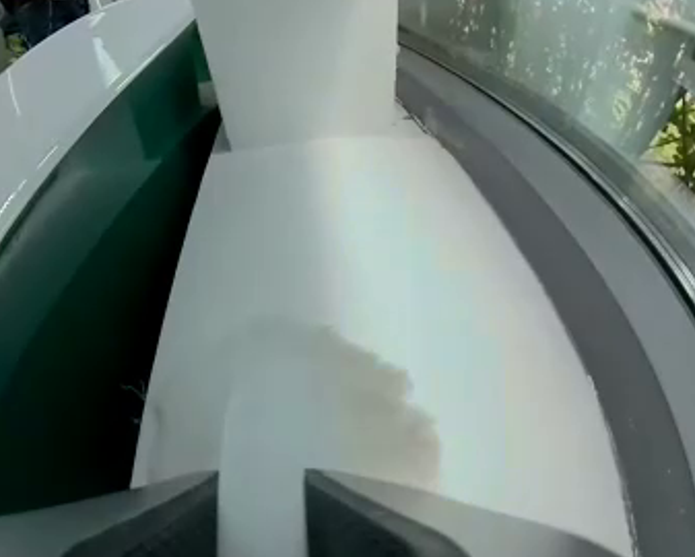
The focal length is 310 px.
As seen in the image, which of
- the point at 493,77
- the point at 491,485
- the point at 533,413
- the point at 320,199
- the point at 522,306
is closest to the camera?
the point at 491,485

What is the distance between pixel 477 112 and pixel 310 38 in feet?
0.572

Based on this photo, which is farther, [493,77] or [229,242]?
[493,77]

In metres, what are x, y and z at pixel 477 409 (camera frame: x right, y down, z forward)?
(0.069, 0.065, 0.151)

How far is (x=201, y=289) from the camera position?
0.656 ft

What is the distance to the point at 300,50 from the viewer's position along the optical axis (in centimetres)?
27.3

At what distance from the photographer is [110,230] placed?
8.74 inches

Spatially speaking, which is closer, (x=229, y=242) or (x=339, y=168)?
(x=229, y=242)

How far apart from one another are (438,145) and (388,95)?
0.241 feet

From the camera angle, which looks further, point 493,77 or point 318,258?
point 493,77

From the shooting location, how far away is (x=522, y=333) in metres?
0.180

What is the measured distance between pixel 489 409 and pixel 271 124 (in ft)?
1.078

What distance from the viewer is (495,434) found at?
0.143 m

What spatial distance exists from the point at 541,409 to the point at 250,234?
226 mm

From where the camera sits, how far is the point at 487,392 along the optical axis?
15.7 cm

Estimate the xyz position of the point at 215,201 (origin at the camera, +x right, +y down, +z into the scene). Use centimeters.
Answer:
(-12.0, -7.5, 26.9)

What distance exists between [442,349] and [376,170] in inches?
7.33

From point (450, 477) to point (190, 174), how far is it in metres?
0.430

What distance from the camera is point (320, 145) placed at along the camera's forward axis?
0.330 m

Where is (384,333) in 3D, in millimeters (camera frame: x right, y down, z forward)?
(22, 31, 180)

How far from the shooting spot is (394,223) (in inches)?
9.53

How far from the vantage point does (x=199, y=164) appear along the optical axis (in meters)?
0.400

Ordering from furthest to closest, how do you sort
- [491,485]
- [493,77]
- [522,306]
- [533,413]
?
1. [493,77]
2. [522,306]
3. [533,413]
4. [491,485]
